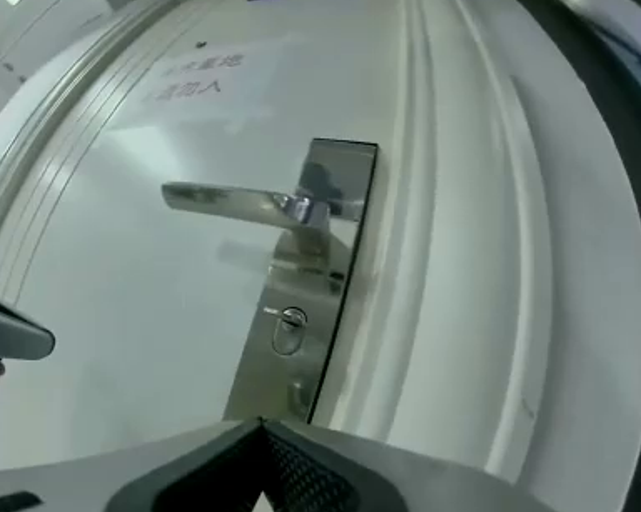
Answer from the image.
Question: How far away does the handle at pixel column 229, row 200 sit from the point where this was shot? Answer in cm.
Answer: 17.4 cm.

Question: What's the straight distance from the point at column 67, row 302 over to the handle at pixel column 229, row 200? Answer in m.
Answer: 0.283 m.

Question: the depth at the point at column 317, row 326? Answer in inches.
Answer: 7.7 in.

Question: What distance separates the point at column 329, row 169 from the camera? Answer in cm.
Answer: 26.2 cm.

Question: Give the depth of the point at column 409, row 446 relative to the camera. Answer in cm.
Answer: 13.4 cm.

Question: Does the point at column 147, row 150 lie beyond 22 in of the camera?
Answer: Nope.

